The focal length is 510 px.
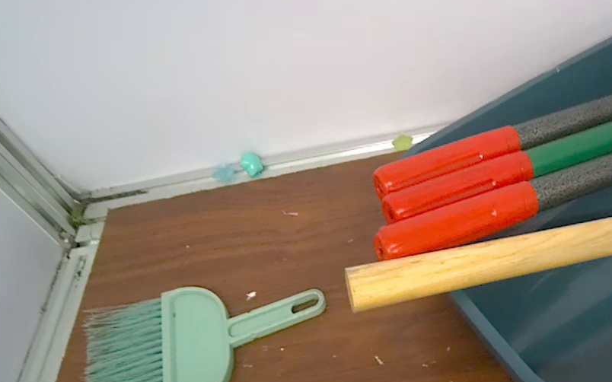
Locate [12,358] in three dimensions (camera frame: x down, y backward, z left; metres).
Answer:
(0.141, -0.506, 0.244)

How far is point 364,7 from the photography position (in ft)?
1.534

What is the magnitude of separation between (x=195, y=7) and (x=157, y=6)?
28 mm

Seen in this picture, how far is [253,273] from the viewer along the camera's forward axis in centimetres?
46.7

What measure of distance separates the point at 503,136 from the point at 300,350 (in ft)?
0.702

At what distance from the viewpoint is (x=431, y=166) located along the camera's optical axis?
1.155 feet

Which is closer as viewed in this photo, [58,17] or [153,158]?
[58,17]

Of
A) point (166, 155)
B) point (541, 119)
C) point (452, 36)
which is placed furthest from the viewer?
point (166, 155)

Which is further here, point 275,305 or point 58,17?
point 58,17

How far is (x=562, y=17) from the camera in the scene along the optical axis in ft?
1.467

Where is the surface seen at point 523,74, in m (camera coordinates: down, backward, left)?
(-0.106, -0.487, -0.211)

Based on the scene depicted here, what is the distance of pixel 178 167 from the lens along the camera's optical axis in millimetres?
597

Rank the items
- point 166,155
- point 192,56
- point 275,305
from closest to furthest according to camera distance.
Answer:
point 275,305
point 192,56
point 166,155

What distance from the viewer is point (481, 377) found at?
0.328m

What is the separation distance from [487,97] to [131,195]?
15.08 inches

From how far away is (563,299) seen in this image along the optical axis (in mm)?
341

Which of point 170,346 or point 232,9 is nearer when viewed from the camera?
point 170,346

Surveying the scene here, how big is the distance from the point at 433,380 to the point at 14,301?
38.8 cm

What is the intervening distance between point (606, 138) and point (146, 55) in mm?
391

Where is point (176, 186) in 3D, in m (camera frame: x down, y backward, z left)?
(0.003, -0.593, 0.125)

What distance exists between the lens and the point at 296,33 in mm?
490

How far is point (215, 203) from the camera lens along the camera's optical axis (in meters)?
0.544

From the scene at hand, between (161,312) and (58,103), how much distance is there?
21.3 centimetres
